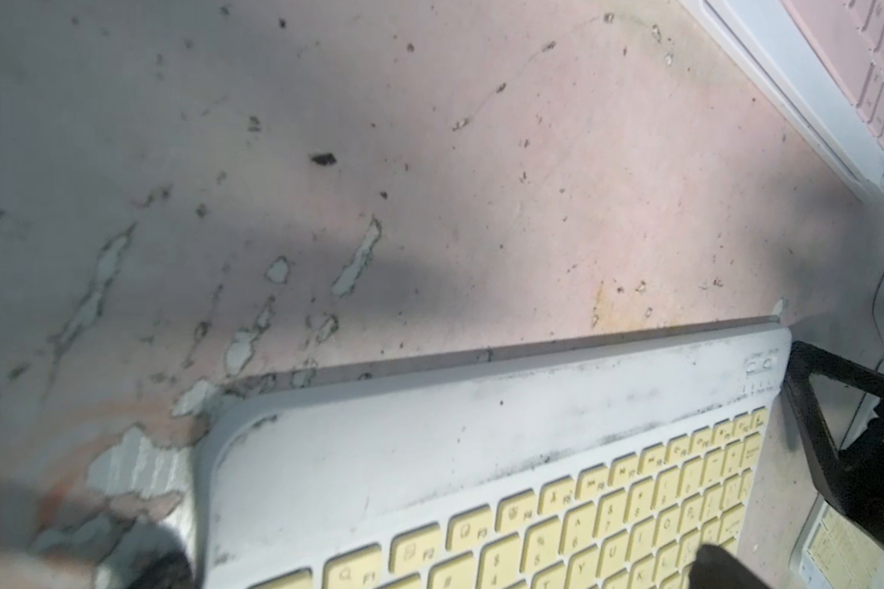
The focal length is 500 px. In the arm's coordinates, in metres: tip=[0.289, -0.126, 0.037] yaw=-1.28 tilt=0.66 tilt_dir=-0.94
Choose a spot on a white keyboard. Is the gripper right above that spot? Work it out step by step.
White keyboard: at (455, 526)
Where the gripper would land: (385, 487)
Gap right in the picture ≈ 0.019 m
Gap up in the picture ≈ -0.018 m
Picture right, in the arm's axes = (cos(yaw), sin(yaw)) = (cos(-1.28), sin(-1.28)) = (0.287, -0.958)
Picture up, in the arm's axes = (-sin(yaw), cos(yaw)) = (0.958, 0.287)
Move = gap right · picture right + gap up · picture up = 0.019 · (0.287, -0.958) + (-0.018) · (0.958, 0.287) = (-0.012, -0.023) m
New position = tip + move = (0.289, -0.126) + (-0.012, -0.023) = (0.277, -0.149) m
Distance to move = √((-0.012)² + (-0.023)²) = 0.026 m
Lined up (within 0.02 m)? 0.026 ≥ 0.02, so no
